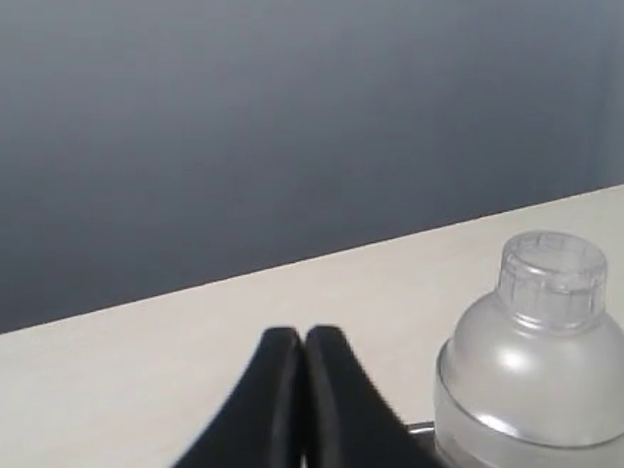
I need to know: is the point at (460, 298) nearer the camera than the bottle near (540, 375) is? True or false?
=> False
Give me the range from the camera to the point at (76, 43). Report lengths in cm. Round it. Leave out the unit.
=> 83
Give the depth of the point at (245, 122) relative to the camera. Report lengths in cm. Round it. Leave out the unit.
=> 97
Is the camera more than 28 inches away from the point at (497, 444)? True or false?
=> False
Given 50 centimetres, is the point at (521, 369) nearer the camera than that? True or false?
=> True
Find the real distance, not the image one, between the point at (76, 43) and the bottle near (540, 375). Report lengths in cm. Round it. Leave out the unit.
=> 72
